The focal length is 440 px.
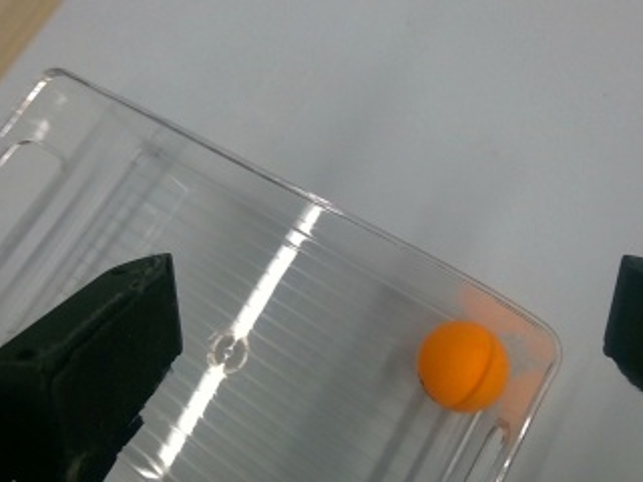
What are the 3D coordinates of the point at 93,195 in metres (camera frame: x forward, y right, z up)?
(0.289, -0.145, 0.029)

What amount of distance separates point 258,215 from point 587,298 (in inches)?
7.35

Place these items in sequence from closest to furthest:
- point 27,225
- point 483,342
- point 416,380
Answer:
point 483,342
point 416,380
point 27,225

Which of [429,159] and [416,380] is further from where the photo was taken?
[429,159]

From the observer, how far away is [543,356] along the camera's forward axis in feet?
0.70

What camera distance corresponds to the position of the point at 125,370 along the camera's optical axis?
7.1cm

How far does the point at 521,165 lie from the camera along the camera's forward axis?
0.24 meters

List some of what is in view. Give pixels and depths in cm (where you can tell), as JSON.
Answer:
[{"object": "orange ball", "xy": [465, 366], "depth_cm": 17.7}, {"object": "clear plastic tray", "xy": [230, 250]}]

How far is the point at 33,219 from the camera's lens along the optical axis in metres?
0.29

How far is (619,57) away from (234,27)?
246mm

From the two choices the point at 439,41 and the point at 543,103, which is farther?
the point at 439,41

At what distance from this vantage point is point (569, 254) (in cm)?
22.3

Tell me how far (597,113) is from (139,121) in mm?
285

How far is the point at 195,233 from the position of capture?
26.6cm

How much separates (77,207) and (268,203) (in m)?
0.13

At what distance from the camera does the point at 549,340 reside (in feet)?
0.71

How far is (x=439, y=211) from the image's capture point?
0.24 m

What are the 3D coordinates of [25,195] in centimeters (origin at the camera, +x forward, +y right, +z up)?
(30.0, -19.4, 3.0)
